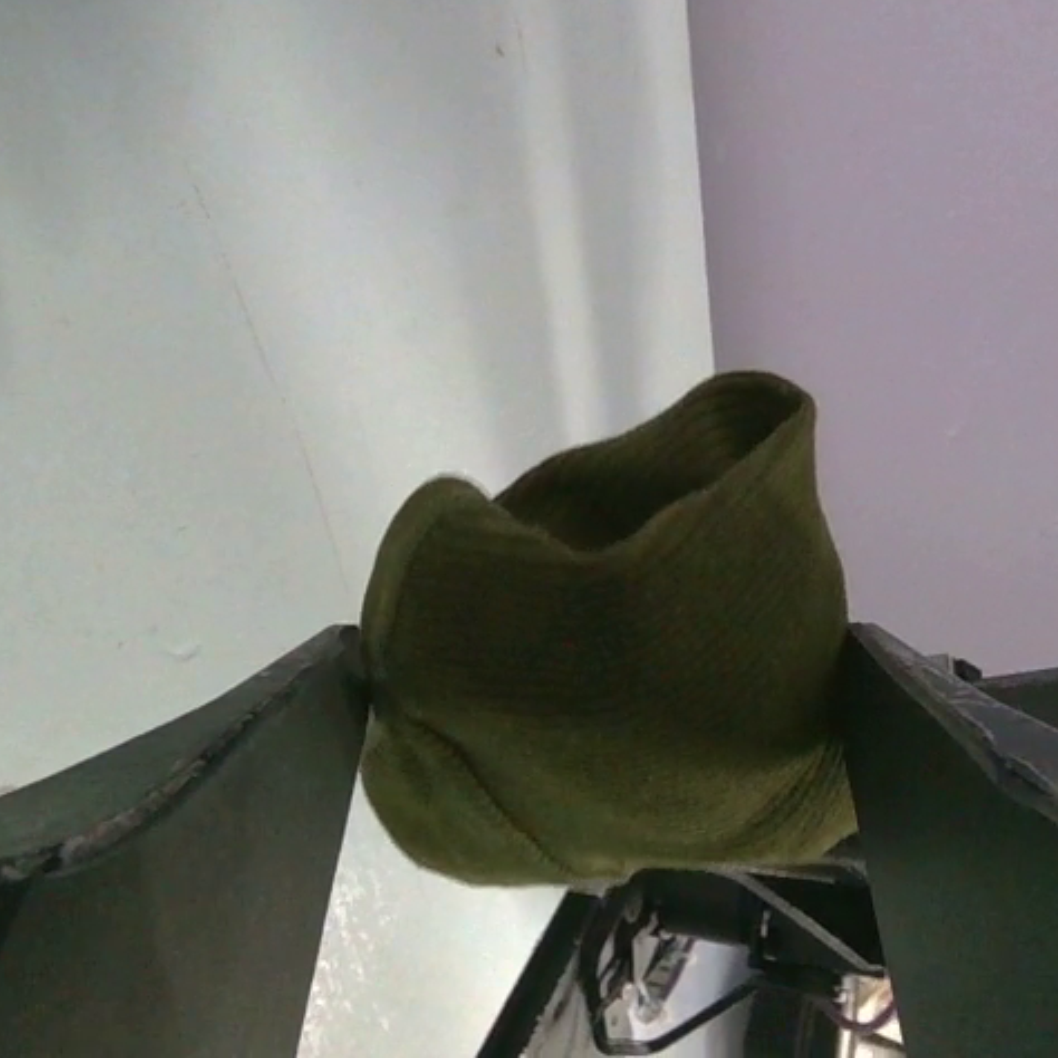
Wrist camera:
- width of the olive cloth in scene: 0.07 m
